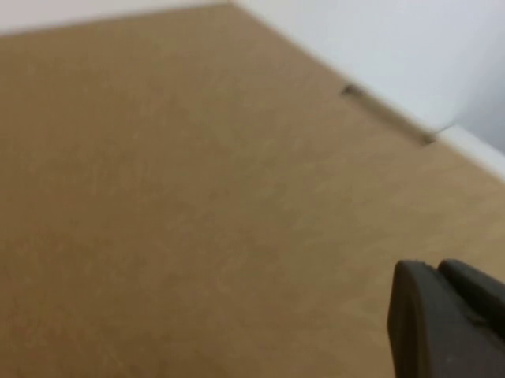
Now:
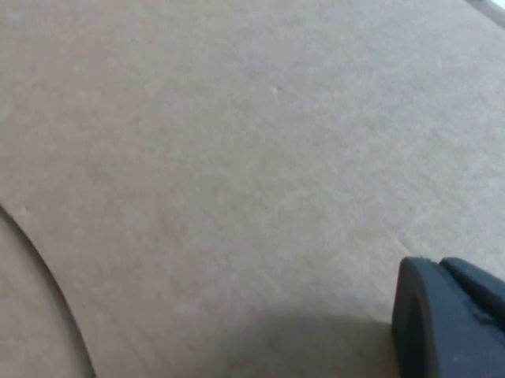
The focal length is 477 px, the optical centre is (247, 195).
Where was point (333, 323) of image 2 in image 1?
out of view
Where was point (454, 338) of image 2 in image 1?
on the gripper
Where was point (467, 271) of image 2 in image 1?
on the gripper
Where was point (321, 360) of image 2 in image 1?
out of view
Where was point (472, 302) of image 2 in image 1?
on the gripper
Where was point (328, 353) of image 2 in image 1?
out of view
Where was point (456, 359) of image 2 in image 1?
on the gripper
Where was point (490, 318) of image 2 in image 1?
on the gripper
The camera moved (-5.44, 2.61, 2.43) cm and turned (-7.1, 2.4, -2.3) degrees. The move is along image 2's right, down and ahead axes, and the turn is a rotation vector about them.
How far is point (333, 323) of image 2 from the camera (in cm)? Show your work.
Same point in image 1: out of view, so can't triangulate
Estimated depth ~ 11.9 cm
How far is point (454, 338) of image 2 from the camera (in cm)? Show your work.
Same point in image 1: it moves with the camera, so can't triangulate
Estimated depth ~ 7.9 cm
